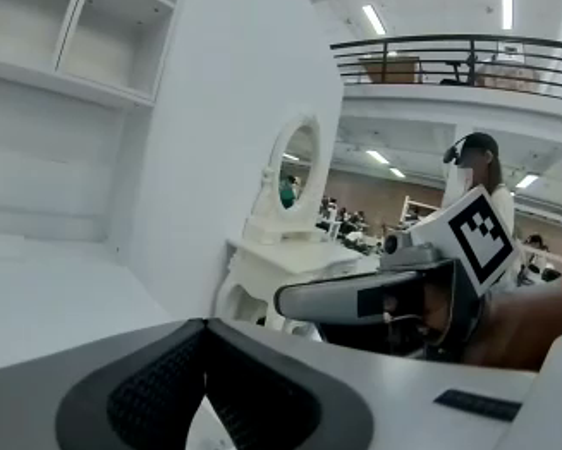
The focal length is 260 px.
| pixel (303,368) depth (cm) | 7.9 |
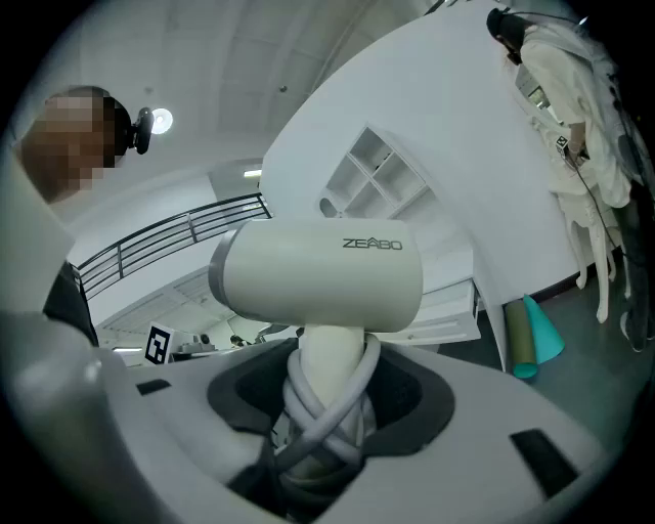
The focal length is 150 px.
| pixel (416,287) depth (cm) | 7.7 |
